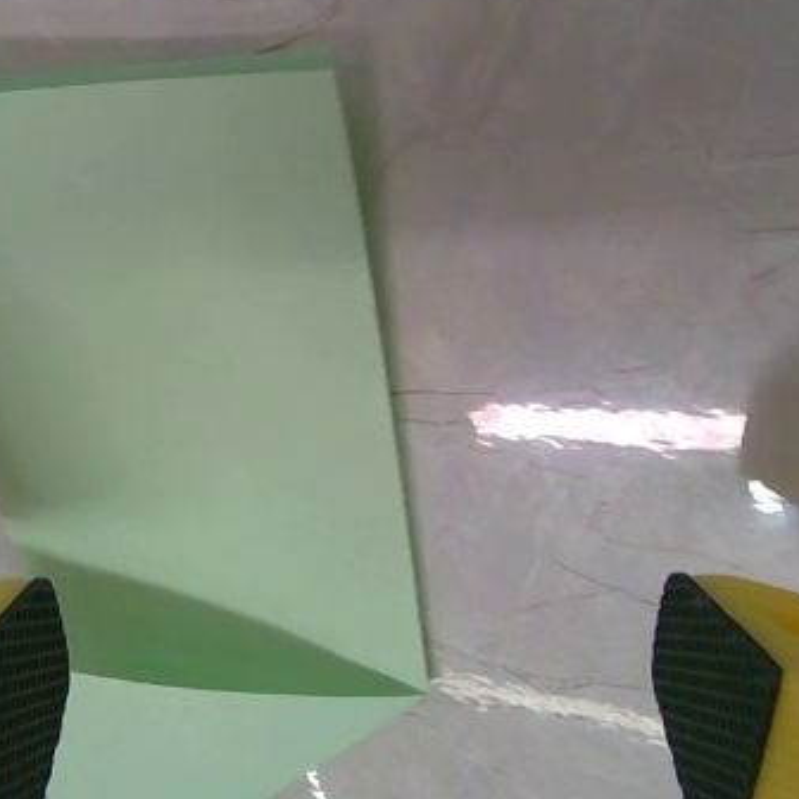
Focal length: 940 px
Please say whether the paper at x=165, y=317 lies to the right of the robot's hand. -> No
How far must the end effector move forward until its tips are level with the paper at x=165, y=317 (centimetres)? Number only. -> 6.2
